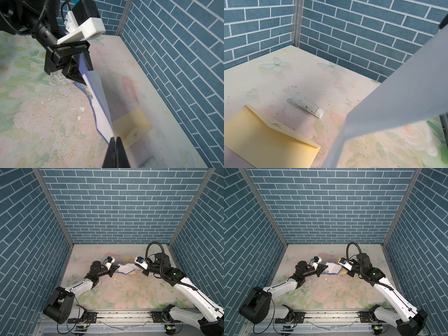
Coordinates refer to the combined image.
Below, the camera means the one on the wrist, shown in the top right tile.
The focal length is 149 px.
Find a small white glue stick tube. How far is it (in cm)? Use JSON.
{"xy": [308, 107], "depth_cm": 42.0}
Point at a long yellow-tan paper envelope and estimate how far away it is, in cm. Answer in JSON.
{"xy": [269, 146], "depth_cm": 32.8}
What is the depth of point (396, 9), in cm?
57.2
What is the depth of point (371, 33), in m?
0.65
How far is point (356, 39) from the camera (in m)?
0.69
